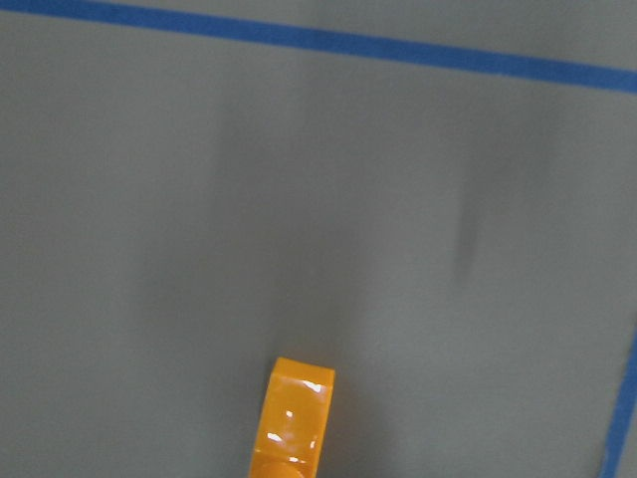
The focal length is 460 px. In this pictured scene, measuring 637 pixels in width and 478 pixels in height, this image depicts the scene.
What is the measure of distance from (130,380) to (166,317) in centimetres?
4.4

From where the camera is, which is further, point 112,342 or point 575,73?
point 112,342

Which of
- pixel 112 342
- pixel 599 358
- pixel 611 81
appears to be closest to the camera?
pixel 611 81

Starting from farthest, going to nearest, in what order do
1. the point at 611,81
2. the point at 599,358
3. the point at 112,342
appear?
the point at 112,342
the point at 599,358
the point at 611,81

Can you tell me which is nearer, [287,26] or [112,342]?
[287,26]

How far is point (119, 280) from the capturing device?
0.248m

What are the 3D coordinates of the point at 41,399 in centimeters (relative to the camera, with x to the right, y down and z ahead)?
(-16.0, 9.3, 26.4)

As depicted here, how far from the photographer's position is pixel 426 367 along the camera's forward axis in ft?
0.793

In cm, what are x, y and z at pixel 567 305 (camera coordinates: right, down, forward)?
(12.4, 3.4, 23.0)

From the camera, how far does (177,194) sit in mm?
238

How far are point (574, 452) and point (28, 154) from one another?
32.8 centimetres

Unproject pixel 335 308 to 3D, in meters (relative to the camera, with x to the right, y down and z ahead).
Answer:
(0.008, 0.037, 0.241)

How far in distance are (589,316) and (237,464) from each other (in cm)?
20.5

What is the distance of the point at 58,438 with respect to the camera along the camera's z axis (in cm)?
26.7

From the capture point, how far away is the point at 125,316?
0.824 ft

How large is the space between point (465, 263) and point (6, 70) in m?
0.254

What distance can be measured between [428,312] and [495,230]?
5.3cm

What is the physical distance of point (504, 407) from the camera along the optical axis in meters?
0.241

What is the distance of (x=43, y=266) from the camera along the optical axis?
25.1cm

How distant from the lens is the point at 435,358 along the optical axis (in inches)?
9.46

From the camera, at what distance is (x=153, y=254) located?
0.802ft

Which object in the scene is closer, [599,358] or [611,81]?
[611,81]

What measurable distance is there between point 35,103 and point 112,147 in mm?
47
